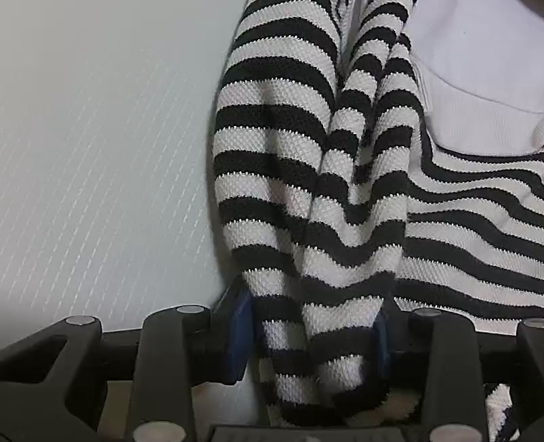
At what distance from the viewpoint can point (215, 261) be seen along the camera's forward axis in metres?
0.17

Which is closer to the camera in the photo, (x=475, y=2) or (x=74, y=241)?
(x=74, y=241)

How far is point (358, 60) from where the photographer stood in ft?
0.59

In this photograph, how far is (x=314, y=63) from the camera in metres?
0.16

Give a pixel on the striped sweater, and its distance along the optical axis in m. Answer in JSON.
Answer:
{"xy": [515, 135], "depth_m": 0.217}

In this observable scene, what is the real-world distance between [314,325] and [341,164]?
2.12 inches

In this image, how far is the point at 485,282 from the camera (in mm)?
191

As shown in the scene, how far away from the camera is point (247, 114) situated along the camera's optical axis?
164 mm

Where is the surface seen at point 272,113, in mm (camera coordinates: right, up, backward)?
(0, 35, -160)

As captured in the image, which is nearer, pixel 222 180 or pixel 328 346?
pixel 328 346

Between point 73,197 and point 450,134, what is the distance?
154mm

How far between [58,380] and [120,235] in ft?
0.31

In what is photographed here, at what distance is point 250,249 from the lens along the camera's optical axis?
0.15 meters

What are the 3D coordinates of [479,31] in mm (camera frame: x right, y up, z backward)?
(104, 95, -223)

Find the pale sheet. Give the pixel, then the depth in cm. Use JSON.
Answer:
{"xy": [21, 20], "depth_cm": 16.7}

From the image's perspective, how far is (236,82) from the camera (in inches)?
6.76

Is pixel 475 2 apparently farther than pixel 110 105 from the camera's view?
Yes

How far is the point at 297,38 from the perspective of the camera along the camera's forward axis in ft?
0.55

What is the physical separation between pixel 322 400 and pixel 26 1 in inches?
7.14
